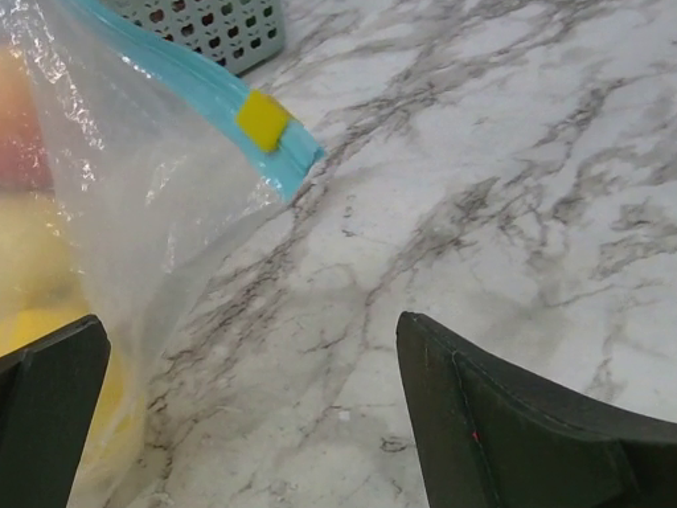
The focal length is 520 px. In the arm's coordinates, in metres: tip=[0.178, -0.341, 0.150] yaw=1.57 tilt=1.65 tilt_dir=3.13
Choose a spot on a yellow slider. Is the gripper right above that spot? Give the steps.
Yellow slider: pixel (262, 119)
Where the gripper would land: (331, 496)
Offset right in the picture ≈ 0.017 m, after correcting for the viewing angle (in raw pixels, the point is left of the landing spot)
Offset up in the picture ≈ 0.017 m
Picture right, in the arm's axes = (cos(yaw), sin(yaw)) = (cos(1.57), sin(1.57)) = (0.001, 1.000)
Picture up, in the arm's axes = (-sin(yaw), cos(yaw)) = (-1.000, 0.001)
Move = offset right · picture right + offset up · picture up = 0.017 · (0.001, 1.000) + 0.017 · (-1.000, 0.001) = (-0.017, 0.017) m
Target = tip + move = (0.178, -0.341) + (-0.017, 0.017) = (0.161, -0.324) m
Length of the move = √((-0.017)² + 0.017²) = 0.024 m
Lined up (within 0.02 m)? 0.024 ≥ 0.02, so no
